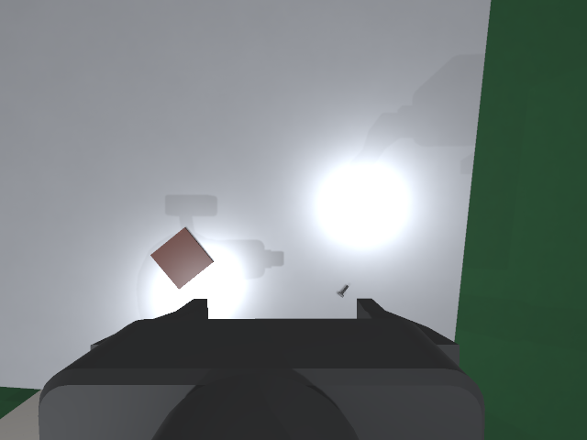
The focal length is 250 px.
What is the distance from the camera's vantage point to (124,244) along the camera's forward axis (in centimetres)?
37.0

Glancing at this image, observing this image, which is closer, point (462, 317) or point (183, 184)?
point (183, 184)

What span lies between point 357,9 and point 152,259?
45.8 cm

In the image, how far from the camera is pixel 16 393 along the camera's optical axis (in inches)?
51.55

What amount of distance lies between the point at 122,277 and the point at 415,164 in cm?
45.7

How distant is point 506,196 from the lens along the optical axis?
1.238 m

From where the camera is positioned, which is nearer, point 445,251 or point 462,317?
point 445,251

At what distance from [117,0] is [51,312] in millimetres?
458

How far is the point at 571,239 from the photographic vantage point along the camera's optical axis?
1.248m

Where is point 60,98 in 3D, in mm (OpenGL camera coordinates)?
(-330, 172, -358)

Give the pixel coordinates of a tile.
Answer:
(182, 258)

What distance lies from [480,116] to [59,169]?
61.41 inches

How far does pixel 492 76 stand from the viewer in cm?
120.5

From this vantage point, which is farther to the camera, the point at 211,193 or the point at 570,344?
the point at 570,344

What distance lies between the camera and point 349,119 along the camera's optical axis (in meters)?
0.358

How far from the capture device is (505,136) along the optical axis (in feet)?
4.005

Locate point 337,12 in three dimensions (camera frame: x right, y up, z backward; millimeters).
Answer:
(60, 288, -350)

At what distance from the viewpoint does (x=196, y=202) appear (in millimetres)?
366
